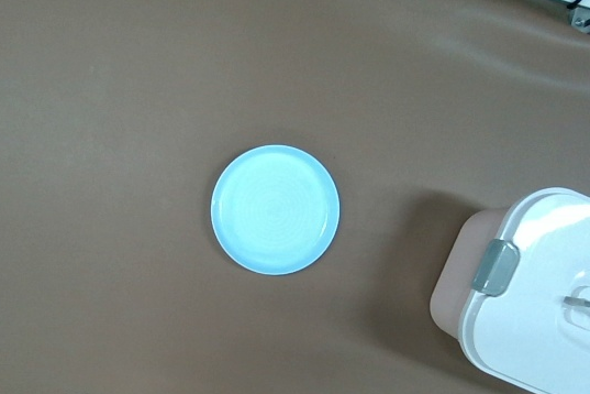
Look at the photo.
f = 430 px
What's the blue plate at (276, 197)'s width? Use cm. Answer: 18.6 centimetres.
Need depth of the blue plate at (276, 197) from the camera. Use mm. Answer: 627 millimetres.
